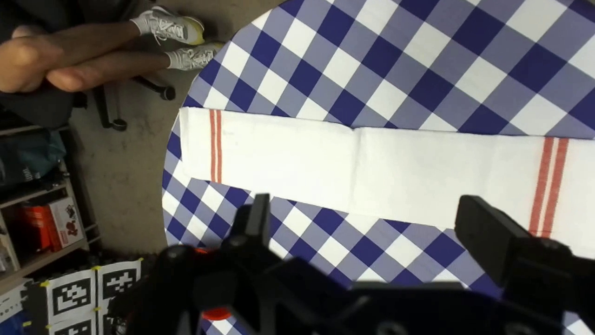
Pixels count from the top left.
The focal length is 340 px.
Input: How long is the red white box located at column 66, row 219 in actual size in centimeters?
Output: 26.7 centimeters.
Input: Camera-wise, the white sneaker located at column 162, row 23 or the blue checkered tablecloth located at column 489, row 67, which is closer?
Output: The blue checkered tablecloth.
